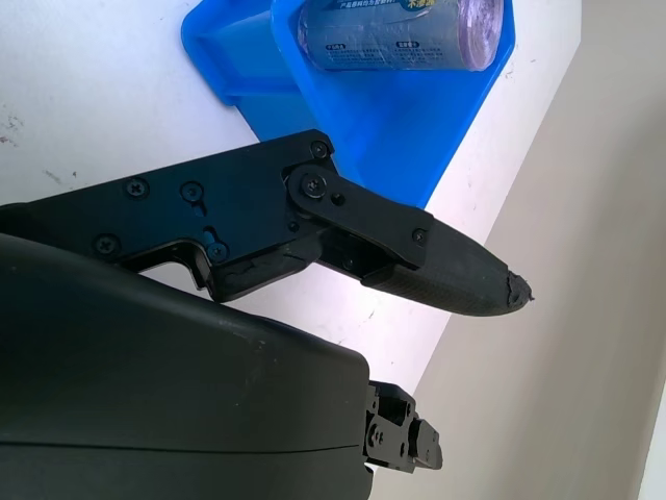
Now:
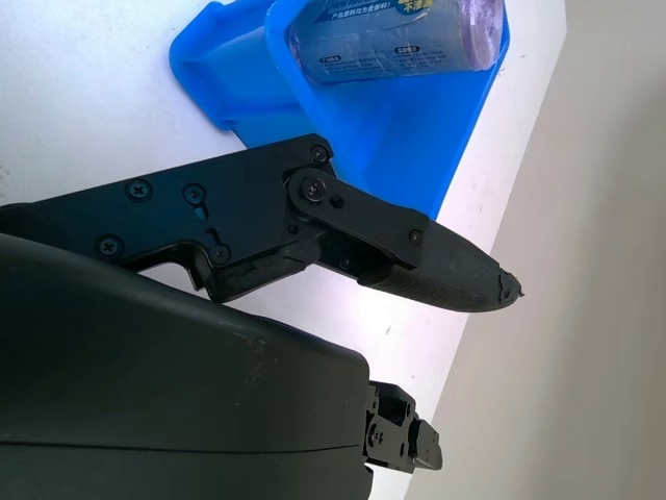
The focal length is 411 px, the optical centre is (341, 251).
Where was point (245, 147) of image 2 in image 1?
[246, 124]
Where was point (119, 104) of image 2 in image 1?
[130, 71]
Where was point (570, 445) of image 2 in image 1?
[538, 442]
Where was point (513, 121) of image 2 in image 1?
[516, 124]
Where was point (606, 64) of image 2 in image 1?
[615, 76]
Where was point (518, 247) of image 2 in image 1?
[509, 248]
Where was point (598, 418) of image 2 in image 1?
[568, 419]
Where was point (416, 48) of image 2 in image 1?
[416, 44]
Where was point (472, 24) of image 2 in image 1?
[469, 26]
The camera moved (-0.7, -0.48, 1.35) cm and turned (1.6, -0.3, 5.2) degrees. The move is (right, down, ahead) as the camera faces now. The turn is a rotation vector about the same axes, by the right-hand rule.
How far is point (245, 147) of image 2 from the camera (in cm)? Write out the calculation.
Same point in image 1: (246, 124)
Lens distortion: small
With the camera's turn undone = (246, 124) rotated by (-1.6, 0.3, -5.2) degrees = (239, 146)
Disparity in x = 239 − 245 = -6 px, too small to triangulate
Depth ≈ 23.9 cm
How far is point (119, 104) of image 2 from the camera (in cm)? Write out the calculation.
Same point in image 1: (130, 71)
Lens distortion: small
With the camera's turn undone = (130, 71) rotated by (-1.6, 0.3, -5.2) degrees = (120, 104)
Disparity in x = 120 − 119 = 1 px, too small to triangulate
Depth ≈ 18.2 cm
